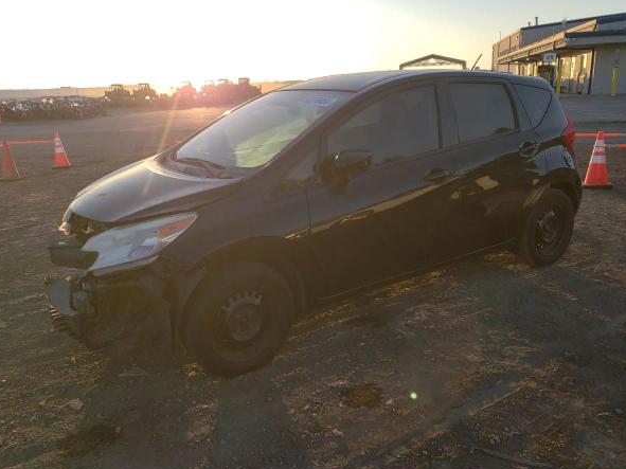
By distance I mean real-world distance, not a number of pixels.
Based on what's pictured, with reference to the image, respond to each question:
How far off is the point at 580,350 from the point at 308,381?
5.89ft

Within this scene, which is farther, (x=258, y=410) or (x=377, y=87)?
(x=377, y=87)

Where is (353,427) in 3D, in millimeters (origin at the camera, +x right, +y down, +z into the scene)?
(213, 1017, 2549)

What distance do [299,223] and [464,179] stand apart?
4.76 ft

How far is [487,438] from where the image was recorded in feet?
7.89

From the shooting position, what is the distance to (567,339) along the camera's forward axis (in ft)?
10.8

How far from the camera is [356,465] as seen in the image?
2290 millimetres

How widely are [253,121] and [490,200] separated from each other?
1.99m

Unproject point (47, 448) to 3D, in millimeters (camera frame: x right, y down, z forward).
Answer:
(-1350, 1086, 2460)

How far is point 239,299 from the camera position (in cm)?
286

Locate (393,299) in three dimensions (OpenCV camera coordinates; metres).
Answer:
(0.67, 0.54, 4.02)

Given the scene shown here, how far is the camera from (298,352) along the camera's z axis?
129 inches

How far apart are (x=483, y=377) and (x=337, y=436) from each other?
1019mm

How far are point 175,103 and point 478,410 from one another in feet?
139

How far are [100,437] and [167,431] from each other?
1.14ft

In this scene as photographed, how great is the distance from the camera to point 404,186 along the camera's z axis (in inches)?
132

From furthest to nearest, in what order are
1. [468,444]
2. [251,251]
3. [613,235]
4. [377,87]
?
[613,235] > [377,87] > [251,251] > [468,444]

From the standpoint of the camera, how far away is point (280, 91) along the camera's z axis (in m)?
4.10

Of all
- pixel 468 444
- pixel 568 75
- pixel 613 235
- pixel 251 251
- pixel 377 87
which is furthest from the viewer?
pixel 568 75

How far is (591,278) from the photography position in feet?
14.0

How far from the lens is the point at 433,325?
3.56 metres

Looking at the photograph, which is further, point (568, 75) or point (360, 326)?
point (568, 75)
